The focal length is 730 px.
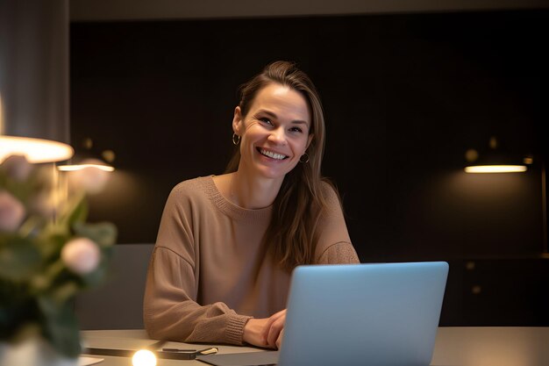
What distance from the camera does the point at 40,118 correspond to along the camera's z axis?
295cm

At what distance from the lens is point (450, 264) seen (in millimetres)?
3916

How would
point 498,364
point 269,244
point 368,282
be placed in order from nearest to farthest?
point 368,282, point 498,364, point 269,244

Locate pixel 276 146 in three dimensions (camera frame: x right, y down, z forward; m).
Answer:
(0.01, -0.10, 1.98)

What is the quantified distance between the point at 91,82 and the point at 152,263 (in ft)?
7.87

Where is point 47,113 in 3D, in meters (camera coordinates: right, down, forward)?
(-0.96, -0.29, 3.08)

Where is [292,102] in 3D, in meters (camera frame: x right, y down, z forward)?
(0.05, -0.23, 2.03)

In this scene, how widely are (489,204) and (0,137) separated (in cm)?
277

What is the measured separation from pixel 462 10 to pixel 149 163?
75.1 inches

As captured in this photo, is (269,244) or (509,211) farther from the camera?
(509,211)

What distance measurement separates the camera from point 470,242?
3957 mm

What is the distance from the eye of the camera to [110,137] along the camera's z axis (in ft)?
13.2

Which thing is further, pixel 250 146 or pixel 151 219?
pixel 151 219

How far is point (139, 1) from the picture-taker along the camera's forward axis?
4090 millimetres

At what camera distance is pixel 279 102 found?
6.64ft

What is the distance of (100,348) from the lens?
4.33ft

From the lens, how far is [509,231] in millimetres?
3941

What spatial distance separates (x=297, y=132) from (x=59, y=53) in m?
1.72

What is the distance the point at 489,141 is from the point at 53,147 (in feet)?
8.29

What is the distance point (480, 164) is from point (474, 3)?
902 millimetres

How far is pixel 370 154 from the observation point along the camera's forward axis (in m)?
3.92

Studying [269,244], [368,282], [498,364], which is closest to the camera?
[368,282]

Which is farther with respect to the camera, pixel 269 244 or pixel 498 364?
pixel 269 244
